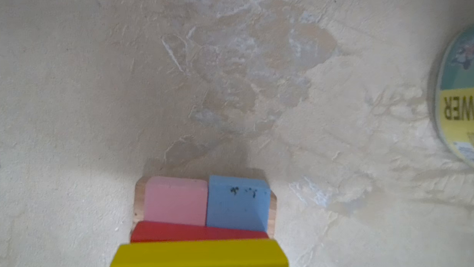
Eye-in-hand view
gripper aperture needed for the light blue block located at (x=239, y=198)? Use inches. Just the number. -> 1.1
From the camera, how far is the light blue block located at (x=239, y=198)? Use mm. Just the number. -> 120
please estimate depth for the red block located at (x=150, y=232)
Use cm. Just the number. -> 11.0
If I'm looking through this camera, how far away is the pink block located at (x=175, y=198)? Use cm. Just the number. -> 12.0
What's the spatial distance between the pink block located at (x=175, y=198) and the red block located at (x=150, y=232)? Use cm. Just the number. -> 1.8
